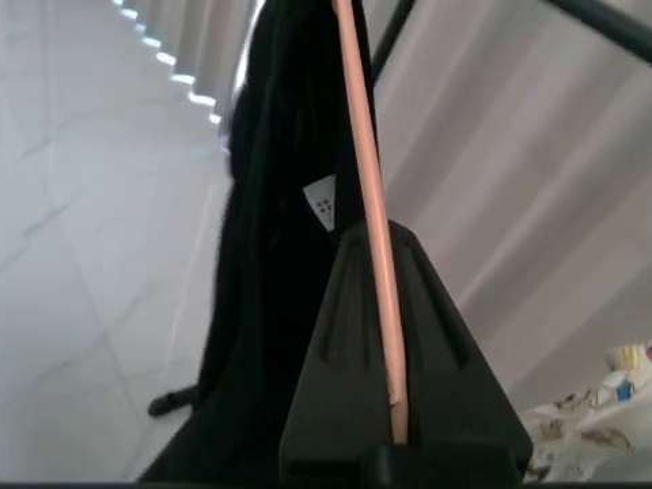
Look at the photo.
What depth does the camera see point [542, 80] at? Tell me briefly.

The depth of point [542, 80] is 104.5 cm.

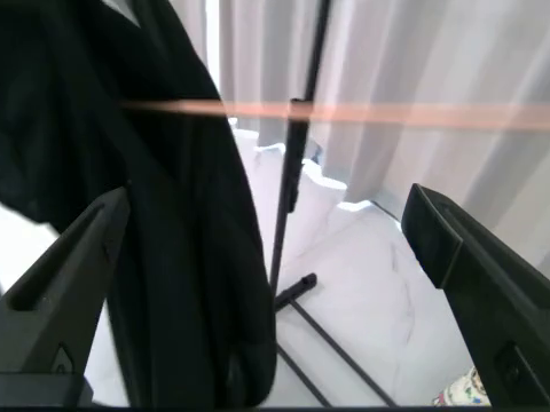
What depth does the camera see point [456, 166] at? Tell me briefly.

The depth of point [456, 166] is 127.1 cm.

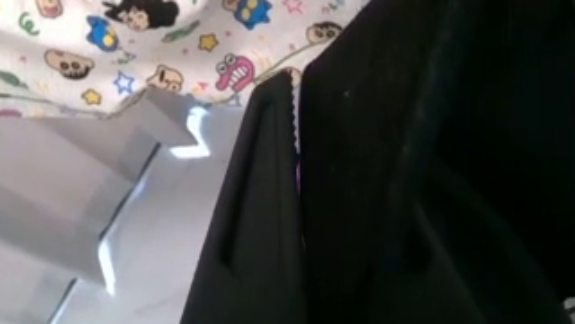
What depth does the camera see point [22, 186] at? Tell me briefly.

The depth of point [22, 186] is 127.5 cm.

